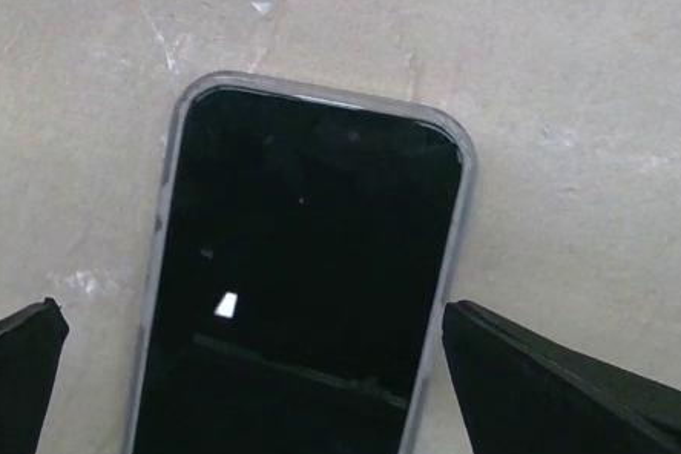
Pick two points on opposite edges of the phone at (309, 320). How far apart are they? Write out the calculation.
Actual size ≈ 7.5 cm
Edges: (146, 294), (431, 340)
Apparent size = √((431 - 146)² + (340 - 294)²) = 289 px
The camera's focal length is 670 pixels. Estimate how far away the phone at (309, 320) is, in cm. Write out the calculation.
Depth = focal length × actual size / apparent size = 670 × 7.5 / 289 = 17.4 cm
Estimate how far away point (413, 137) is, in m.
0.161
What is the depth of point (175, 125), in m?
0.177
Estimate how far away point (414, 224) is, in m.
0.165
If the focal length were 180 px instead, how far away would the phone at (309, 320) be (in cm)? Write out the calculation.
Depth = focal length × actual size / apparent size = 180 × 7.5 / 289 = 4.7 cm
